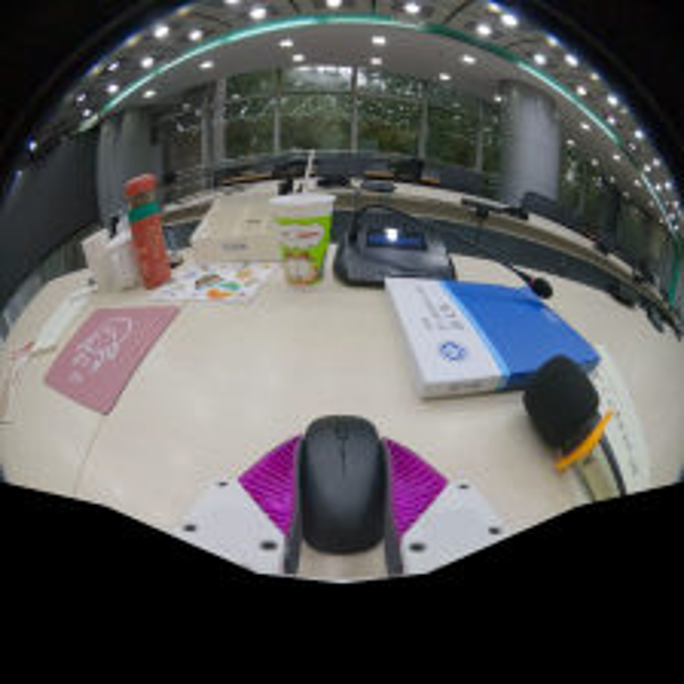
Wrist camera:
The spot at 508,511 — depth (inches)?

5.7 in

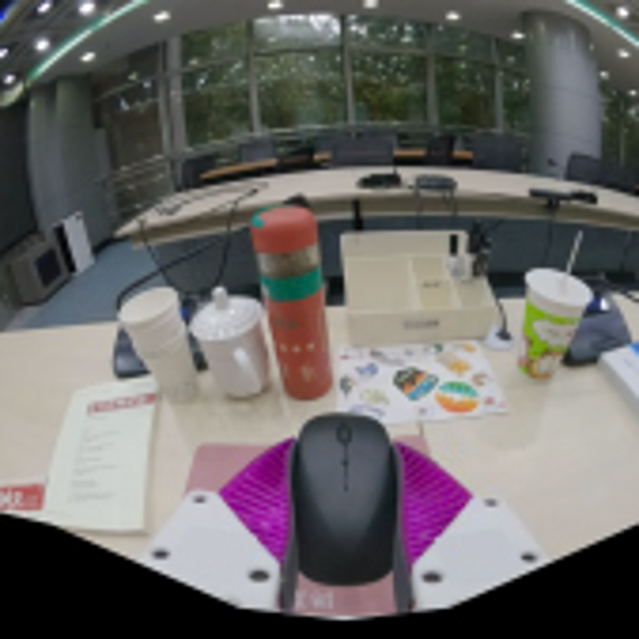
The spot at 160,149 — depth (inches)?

160.1 in

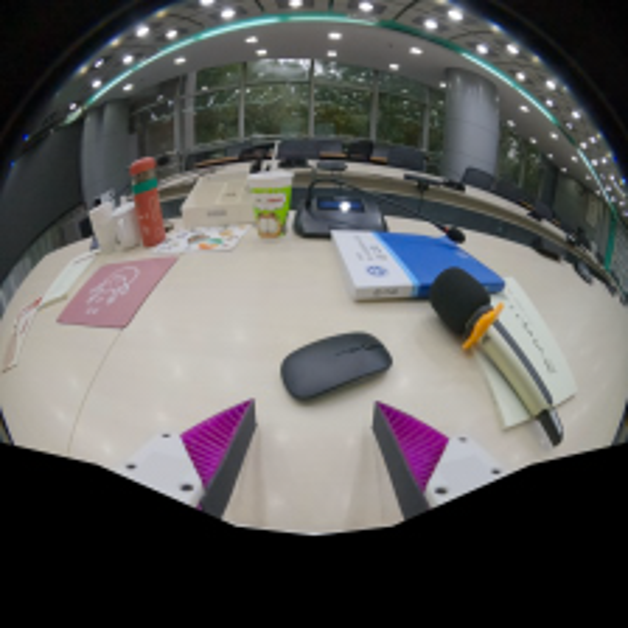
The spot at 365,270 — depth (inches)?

13.7 in

